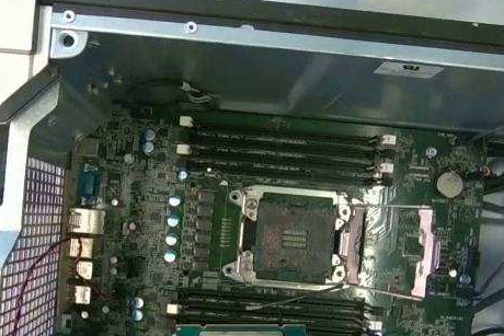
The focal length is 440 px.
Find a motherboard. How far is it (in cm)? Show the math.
Location: (333, 228)
Edges: (67, 261), (473, 284)
Apparent size = √((473 − 67)² + (284 − 261)²) = 407 px
Real size ≈ 30.5 cm
Depth = focal length × real size / apparent size = 440 × 30.5 / 407 = 33.0 cm
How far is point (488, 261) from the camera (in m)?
0.346
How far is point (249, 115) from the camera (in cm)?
32.9
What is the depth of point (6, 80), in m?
0.179
